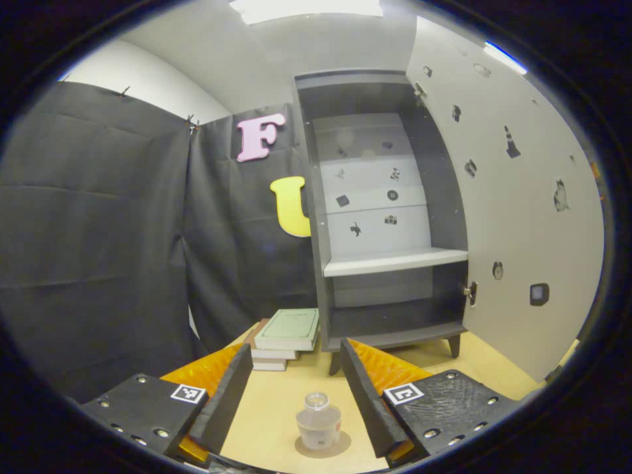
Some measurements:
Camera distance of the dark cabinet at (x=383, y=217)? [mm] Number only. 734
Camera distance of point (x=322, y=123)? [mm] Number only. 782
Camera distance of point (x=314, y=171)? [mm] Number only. 541
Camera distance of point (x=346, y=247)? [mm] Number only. 756
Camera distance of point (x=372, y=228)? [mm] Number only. 741
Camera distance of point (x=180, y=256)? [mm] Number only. 944
